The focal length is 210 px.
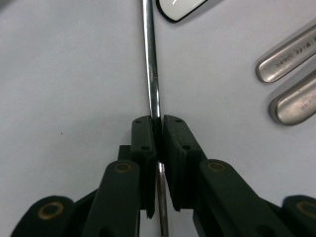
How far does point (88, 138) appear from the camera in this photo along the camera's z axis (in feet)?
0.337

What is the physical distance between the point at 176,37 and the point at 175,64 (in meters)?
0.013

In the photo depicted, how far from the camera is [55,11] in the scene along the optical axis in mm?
95

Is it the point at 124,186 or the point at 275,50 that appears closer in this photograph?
the point at 124,186

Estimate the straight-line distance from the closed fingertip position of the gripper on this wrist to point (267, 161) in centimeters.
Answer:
5.9

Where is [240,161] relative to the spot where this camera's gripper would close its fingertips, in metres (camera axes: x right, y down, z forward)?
(0.042, 0.016, 0.001)

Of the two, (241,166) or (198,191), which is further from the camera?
(241,166)

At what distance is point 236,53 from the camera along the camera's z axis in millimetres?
108

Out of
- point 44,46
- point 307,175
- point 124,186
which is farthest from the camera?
point 307,175

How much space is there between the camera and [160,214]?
109 millimetres

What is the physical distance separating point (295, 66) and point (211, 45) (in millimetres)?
43

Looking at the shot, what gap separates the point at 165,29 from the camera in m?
0.103

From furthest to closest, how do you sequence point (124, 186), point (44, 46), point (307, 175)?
point (307, 175)
point (44, 46)
point (124, 186)

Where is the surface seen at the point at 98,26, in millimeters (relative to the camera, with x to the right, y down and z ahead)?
(-28, -43, 98)

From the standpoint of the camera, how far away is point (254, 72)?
111 mm

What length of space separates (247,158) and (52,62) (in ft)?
0.356

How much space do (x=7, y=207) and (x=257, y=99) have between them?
13.8 centimetres

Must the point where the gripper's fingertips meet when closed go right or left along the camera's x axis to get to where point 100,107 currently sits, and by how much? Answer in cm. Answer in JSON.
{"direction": "left", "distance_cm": 2.8}

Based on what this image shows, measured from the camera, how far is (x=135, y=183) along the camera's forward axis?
0.060 m

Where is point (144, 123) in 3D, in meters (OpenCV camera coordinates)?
(-0.006, 0.002, 0.091)

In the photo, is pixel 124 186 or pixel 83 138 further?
pixel 83 138

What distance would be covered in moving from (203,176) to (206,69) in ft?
0.194

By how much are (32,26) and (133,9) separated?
0.159 ft

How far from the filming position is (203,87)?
0.108 metres

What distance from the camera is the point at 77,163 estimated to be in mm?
103

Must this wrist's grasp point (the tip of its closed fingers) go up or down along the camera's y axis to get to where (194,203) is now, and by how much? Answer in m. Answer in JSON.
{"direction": "down", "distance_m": 0.023}

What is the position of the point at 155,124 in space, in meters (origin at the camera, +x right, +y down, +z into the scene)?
(-0.001, 0.002, 0.099)
